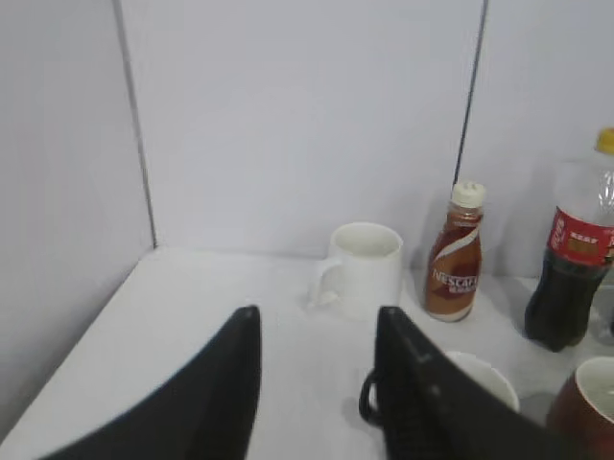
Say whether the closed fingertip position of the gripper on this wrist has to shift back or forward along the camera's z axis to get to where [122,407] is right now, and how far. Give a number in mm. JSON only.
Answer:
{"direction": "forward", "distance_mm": 304}

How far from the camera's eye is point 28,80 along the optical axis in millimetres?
418

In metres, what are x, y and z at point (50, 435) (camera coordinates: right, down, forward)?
(-0.214, 0.185, 0.397)

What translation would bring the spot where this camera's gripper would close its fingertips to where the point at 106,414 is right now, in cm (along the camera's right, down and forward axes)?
(-17.8, 14.0, 29.7)

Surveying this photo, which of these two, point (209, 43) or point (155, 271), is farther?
point (155, 271)

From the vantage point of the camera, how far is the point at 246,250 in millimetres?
661

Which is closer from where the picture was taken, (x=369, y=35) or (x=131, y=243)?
(x=369, y=35)

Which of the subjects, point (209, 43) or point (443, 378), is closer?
point (443, 378)

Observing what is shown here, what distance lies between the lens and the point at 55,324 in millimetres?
488

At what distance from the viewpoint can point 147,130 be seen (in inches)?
23.37

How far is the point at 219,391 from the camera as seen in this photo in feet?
0.261

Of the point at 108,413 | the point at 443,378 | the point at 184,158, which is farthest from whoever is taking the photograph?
the point at 184,158

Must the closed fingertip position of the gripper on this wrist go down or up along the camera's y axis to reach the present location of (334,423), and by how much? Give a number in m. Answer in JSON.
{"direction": "down", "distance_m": 0.149}

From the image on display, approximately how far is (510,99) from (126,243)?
0.494 metres

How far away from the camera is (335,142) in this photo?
0.576 meters

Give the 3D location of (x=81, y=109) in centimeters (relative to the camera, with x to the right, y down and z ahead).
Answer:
(-23.4, -10.8, 49.3)

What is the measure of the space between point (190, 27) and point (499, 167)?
0.394 m

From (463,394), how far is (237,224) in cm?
57.8

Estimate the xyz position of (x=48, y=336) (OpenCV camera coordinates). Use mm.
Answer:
(-260, 124, 479)

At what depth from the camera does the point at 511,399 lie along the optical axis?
13.60 inches

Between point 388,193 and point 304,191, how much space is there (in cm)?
10.7

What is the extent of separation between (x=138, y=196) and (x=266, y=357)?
285 mm

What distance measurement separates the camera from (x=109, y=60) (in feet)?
1.747

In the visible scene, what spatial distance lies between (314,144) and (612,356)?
405 millimetres

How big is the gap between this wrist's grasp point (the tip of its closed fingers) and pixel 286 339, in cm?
40.3

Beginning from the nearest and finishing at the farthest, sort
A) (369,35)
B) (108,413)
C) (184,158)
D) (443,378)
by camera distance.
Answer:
1. (443,378)
2. (108,413)
3. (369,35)
4. (184,158)

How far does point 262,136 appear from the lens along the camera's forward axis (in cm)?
58.2
